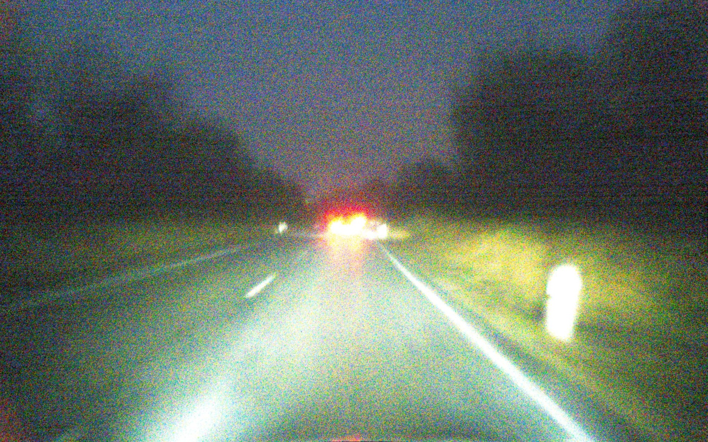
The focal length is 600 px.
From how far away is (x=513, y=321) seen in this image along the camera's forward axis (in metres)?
8.89

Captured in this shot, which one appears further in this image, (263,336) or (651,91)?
(651,91)

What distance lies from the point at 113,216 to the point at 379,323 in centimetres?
2448

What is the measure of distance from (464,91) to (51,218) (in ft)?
67.8

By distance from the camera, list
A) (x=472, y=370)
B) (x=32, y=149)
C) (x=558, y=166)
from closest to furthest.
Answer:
(x=472, y=370)
(x=558, y=166)
(x=32, y=149)

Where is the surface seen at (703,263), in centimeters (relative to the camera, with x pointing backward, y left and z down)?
(-1129, -652, 84)

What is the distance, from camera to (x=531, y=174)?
23.1 meters

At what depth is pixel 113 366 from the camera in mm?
6082

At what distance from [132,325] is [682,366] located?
23.3 feet

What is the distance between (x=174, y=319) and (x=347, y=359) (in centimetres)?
361

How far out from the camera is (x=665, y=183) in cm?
1234

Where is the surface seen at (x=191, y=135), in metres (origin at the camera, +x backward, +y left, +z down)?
(-46.09, 13.06, -6.03)

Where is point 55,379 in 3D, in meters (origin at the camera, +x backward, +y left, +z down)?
(-5.63, 2.88, 1.47)

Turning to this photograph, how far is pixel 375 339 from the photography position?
7562mm

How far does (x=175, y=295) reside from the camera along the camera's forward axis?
38.4ft

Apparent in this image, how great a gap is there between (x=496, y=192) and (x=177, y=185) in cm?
2557

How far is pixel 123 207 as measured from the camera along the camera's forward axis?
30.3m

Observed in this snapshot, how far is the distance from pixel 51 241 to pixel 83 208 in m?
5.52

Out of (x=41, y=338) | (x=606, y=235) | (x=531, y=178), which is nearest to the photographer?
(x=41, y=338)

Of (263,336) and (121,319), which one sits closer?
(263,336)

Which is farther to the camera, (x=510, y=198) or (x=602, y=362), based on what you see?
(x=510, y=198)

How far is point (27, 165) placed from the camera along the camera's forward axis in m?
27.7

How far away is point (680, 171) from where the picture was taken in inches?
483
